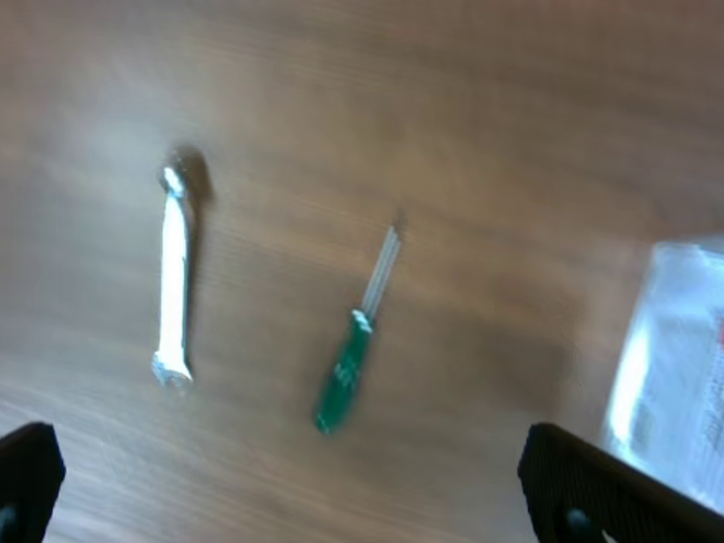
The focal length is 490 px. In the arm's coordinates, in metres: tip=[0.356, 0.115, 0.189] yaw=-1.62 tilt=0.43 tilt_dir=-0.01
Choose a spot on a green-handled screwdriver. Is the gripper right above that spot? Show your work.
Green-handled screwdriver: pixel (346, 374)
Where the gripper would land: (298, 319)
Gap right in the image ≈ 0.027 m
Gap up in the image ≈ -0.030 m
Image right, in the arm's axes = (cos(yaw), sin(yaw)) = (cos(-1.62), sin(-1.62)) = (-0.049, -0.999)
Image up, in the arm's axes = (-sin(yaw), cos(yaw)) = (0.999, -0.049)
Move = gap right * image right + gap up * image up = 0.027 * (-0.049, -0.999) + (-0.030) * (0.999, -0.049) = (-0.031, -0.026) m
Goal = tip + move = (0.356, 0.115) + (-0.031, -0.026) = (0.325, 0.089) m
Length of the move = sqrt((-0.031)^2 + (-0.026)^2) = 0.040 m
Lined up (within 0.02 m)? 0.040 >= 0.02, so no
